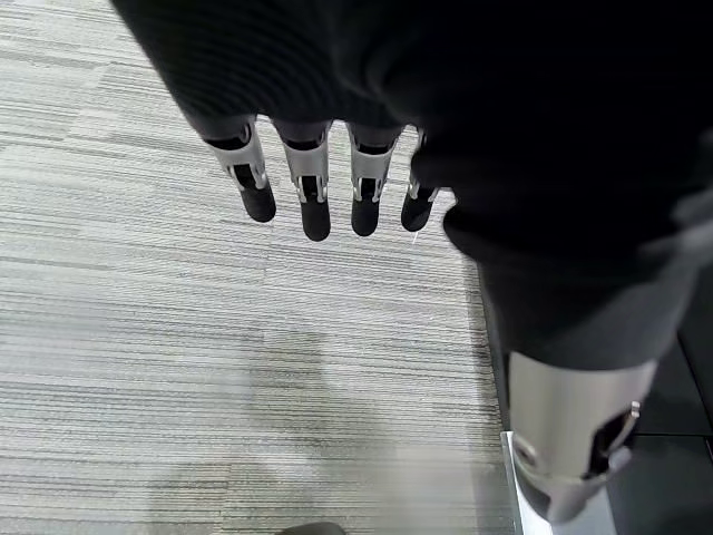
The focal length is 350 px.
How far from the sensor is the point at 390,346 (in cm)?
55.2

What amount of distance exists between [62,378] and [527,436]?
0.560 metres

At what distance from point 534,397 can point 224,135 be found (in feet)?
0.388

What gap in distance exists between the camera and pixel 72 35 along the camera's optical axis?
0.755m

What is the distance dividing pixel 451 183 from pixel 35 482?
562 mm

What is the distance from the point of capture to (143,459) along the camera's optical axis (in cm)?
42.2

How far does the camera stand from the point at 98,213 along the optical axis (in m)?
0.564

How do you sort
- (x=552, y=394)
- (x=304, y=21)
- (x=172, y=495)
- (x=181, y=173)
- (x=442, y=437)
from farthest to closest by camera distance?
1. (x=181, y=173)
2. (x=442, y=437)
3. (x=172, y=495)
4. (x=552, y=394)
5. (x=304, y=21)

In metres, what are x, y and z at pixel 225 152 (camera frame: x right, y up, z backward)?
(-0.050, 0.049, -0.127)

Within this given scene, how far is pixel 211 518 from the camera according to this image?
1.336 feet

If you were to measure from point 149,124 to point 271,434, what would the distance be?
61.8cm

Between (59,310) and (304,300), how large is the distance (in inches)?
13.17

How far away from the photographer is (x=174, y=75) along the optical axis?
7.9 cm

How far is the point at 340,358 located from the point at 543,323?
469 millimetres

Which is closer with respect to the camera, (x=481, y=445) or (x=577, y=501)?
(x=577, y=501)

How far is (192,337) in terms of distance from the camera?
0.502 m

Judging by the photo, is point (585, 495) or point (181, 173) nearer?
point (585, 495)

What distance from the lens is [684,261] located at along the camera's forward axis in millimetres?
60

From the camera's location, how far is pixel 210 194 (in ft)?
2.030

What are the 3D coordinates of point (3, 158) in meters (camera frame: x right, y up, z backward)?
(-0.606, 0.217, -0.579)

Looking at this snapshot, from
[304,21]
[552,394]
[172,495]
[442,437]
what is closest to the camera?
[304,21]

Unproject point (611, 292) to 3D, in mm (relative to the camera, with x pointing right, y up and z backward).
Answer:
(45, -1, -64)

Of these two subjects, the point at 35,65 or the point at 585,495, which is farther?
the point at 35,65
